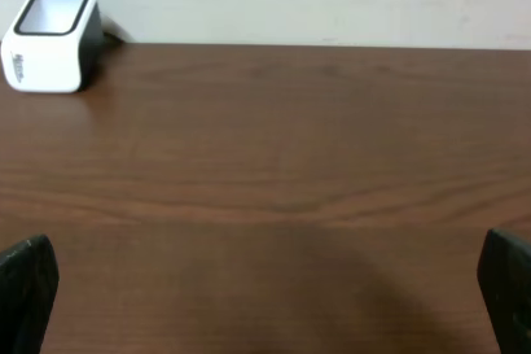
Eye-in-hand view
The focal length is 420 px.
The axial distance from the jaws to the scanner is 37.6 centimeters.
For alignment with the scanner, the direction of travel is left.
